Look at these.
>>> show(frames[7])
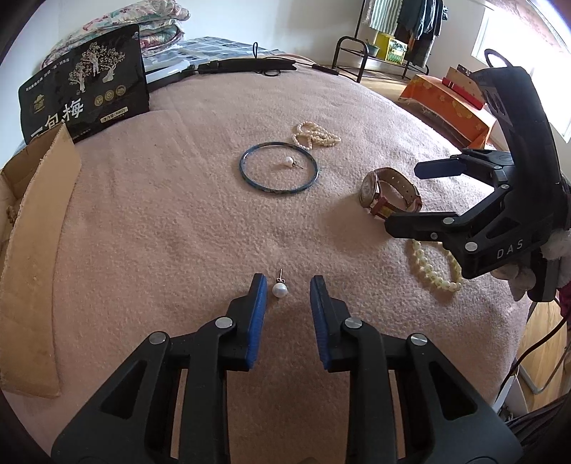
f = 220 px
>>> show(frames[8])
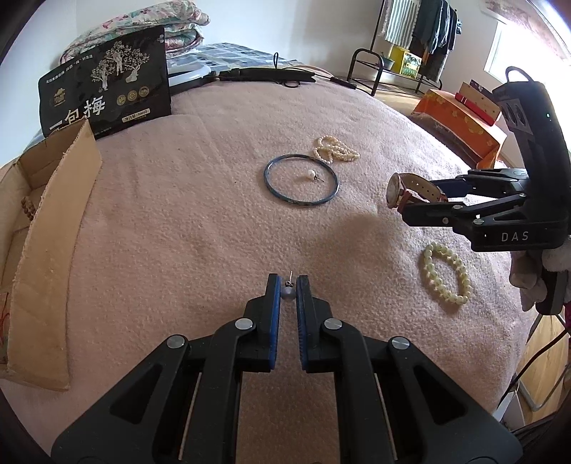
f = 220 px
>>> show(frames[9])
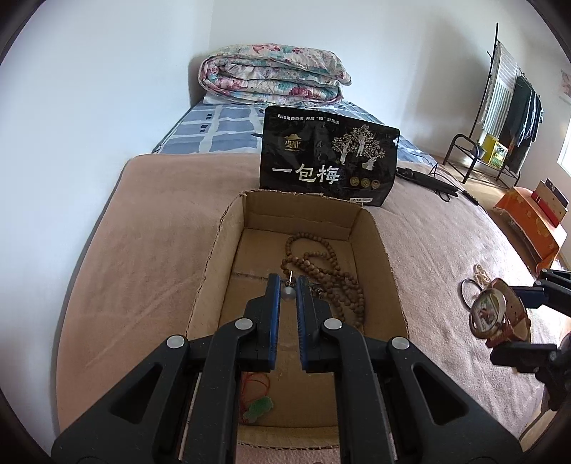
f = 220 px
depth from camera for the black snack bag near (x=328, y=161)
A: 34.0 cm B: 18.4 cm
A
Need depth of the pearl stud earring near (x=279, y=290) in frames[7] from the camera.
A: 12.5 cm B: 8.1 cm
A
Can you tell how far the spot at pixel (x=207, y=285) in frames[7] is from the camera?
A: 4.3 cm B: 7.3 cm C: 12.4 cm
C
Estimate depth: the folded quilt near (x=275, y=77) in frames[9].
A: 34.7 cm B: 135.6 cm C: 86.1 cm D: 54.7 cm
C
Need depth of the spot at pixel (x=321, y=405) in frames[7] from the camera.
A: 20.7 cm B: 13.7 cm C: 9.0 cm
C
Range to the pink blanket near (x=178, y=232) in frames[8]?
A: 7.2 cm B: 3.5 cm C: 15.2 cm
C
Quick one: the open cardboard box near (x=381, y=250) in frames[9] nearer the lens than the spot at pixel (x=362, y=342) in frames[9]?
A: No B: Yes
A
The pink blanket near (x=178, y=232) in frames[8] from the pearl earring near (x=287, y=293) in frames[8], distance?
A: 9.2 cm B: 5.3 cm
A
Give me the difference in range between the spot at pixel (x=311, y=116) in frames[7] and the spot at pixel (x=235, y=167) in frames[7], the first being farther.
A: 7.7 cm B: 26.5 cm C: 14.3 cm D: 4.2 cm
A
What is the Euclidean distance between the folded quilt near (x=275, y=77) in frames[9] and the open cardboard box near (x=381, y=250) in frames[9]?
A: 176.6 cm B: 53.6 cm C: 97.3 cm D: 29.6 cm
C
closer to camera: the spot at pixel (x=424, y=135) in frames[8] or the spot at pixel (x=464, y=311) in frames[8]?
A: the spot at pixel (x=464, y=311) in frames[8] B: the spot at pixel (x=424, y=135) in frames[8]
A
